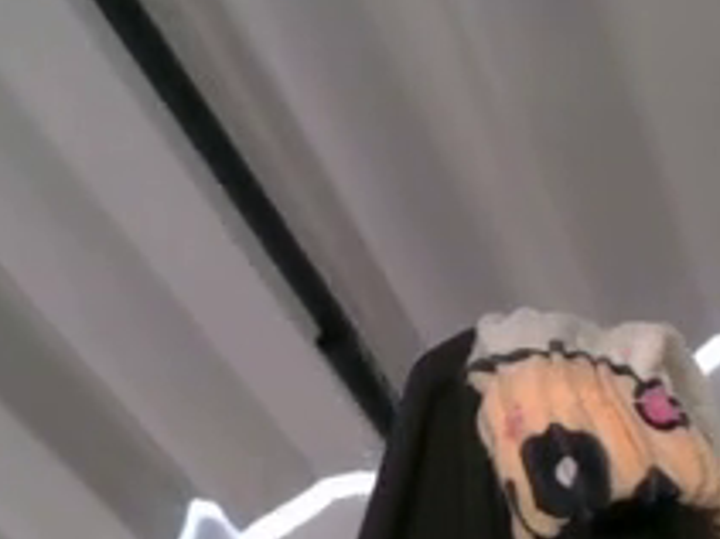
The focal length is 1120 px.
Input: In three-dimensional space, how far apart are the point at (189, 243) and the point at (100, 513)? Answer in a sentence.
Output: The distance is about 0.49m.
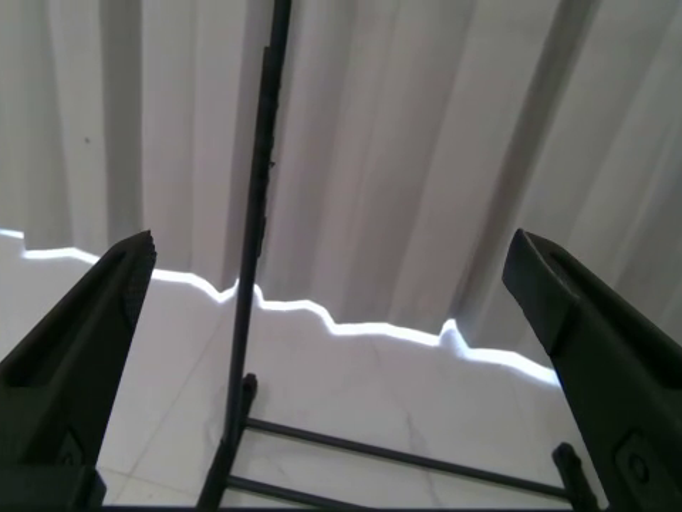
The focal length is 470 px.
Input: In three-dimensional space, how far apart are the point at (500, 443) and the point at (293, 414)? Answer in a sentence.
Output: The distance is about 0.47m.
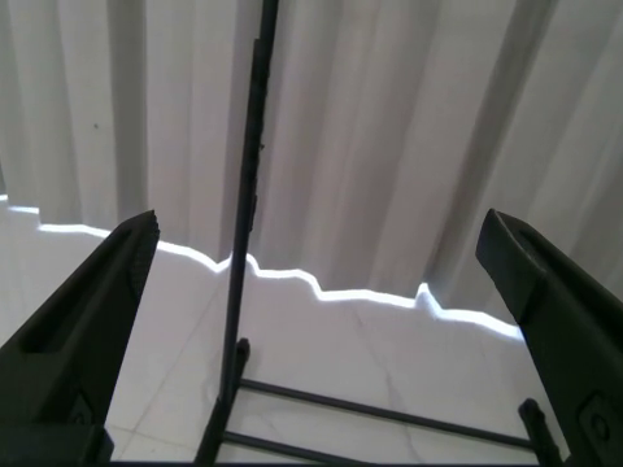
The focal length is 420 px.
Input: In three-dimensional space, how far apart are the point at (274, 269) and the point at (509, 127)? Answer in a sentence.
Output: The distance is about 0.72m.
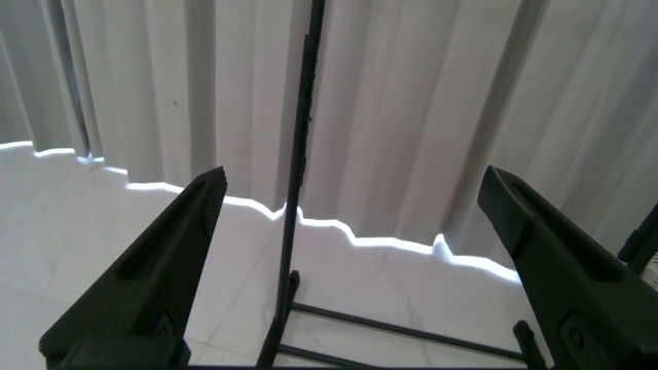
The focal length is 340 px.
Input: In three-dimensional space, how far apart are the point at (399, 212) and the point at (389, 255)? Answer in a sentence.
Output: The distance is about 0.17m.
